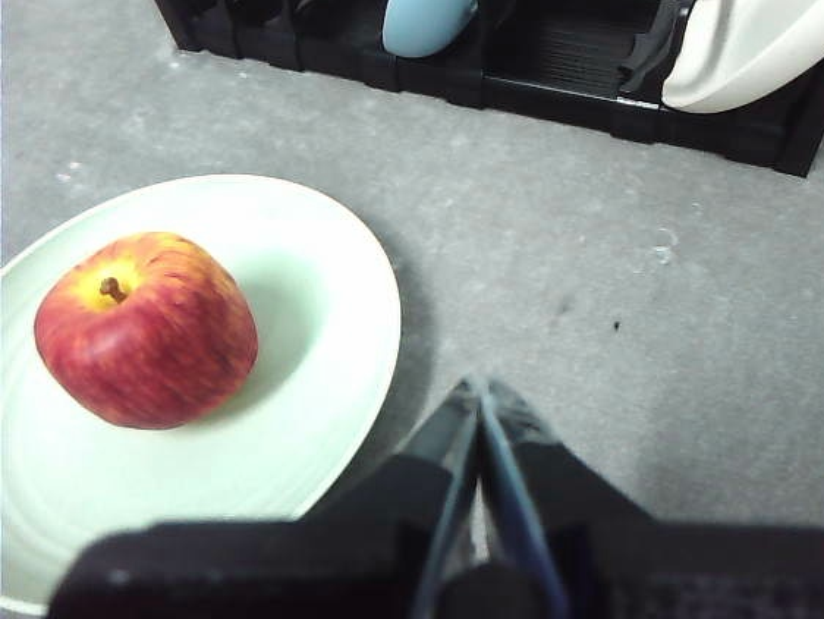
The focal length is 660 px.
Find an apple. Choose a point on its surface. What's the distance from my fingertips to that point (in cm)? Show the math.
Where the fingertips would meet: at (480, 392), depth ≈ 13.4 cm
Apple: at (144, 330), depth ≈ 22.8 cm
Ahead = object depth − fingertip depth = 22.8 − 13.4 = 9.4 cm
Right of the fingertips ≈ -11.5 cm
Down from the fingertips ≈ -0.3 cm
Distance = √(ahead² + right² + down²) = √(9.4² + (-11.5)² + (-0.3)²) = 14.9 cm
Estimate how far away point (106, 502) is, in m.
0.26
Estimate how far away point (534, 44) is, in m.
0.41
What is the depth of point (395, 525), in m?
0.06
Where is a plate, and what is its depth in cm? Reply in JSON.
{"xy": [315, 357], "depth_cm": 28.9}
